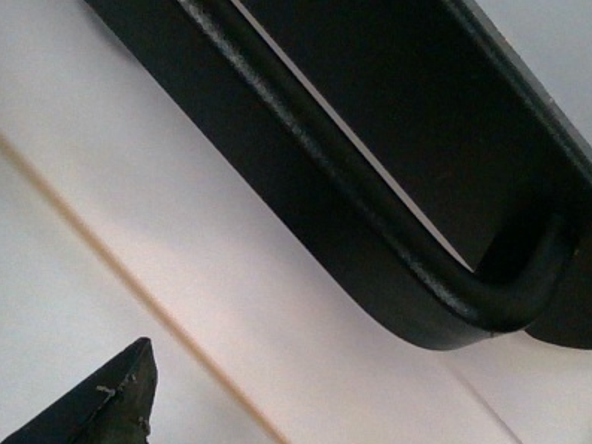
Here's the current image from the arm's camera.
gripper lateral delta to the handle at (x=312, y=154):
left: 0.011 m
